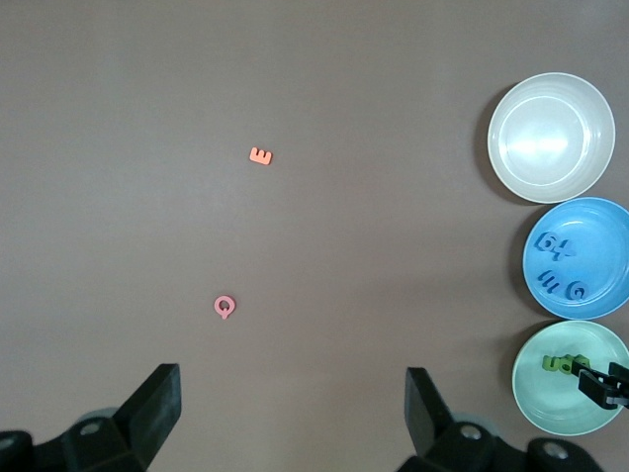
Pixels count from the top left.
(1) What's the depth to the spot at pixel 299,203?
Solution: Approximately 623 millimeters
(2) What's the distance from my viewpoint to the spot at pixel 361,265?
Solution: Approximately 631 millimeters
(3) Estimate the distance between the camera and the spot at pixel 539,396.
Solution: Approximately 639 millimeters
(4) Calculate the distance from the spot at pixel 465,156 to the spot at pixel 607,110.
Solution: Approximately 221 millimeters
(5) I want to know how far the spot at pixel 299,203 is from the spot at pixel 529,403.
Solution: Approximately 511 millimeters
